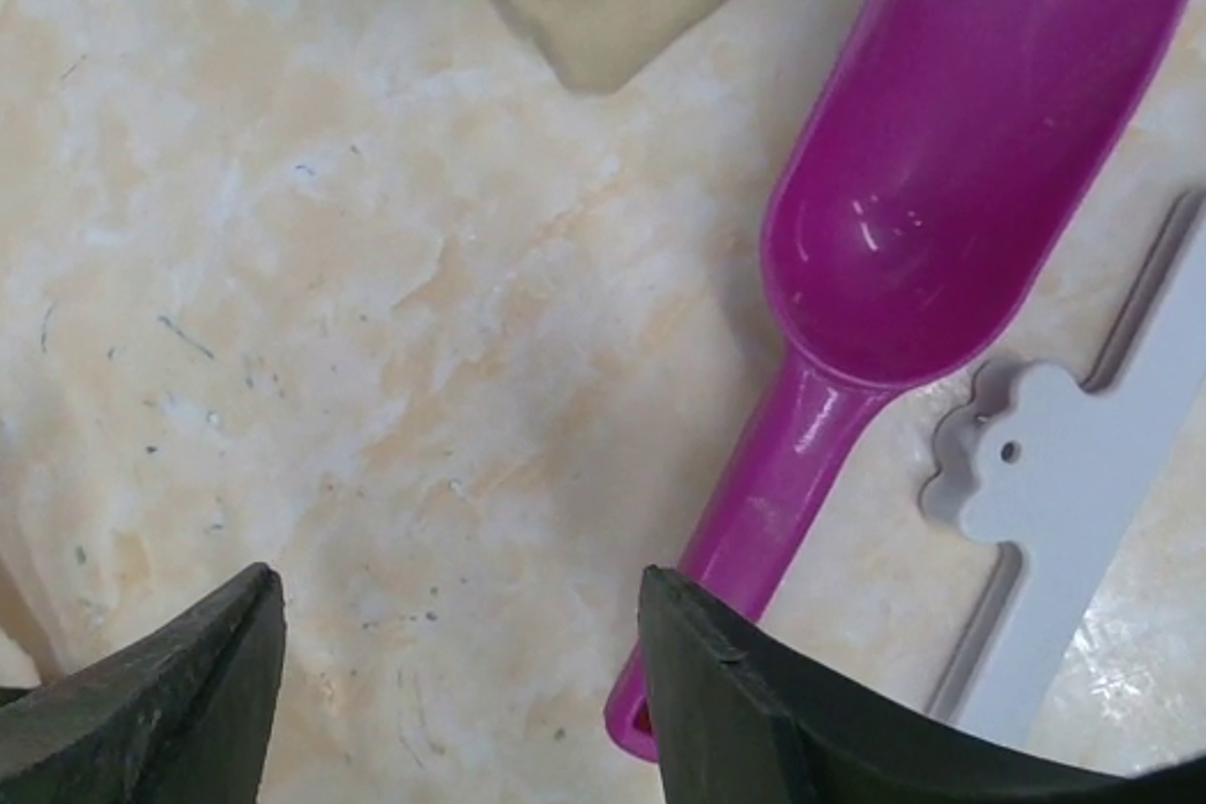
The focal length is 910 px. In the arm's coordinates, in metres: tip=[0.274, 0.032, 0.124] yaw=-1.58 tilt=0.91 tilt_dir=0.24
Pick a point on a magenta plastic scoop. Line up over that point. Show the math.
Magenta plastic scoop: pixel (1006, 47)
Going straight down, the gripper lands at: (596, 531)
Error right in the picture ≈ 0.094 m
Error up in the picture ≈ 0.106 m
Picture right, in the arm's axes = (cos(yaw), sin(yaw)) = (cos(-1.58), sin(-1.58)) = (-0.009, -1.000)
Picture up, in the arm's axes = (-sin(yaw), cos(yaw)) = (1.000, -0.009)
Move = error right × picture right + error up × picture up = 0.094 × (-0.009, -1.000) + 0.106 × (1.000, -0.009) = (0.105, -0.095) m
New position = tip + move = (0.274, 0.032) + (0.105, -0.095) = (0.379, -0.063) m
Distance to move = √(0.105² + (-0.095)²) = 0.142 m
Lined up already (within 0.02 m)? 0.142 ≥ 0.02, so no
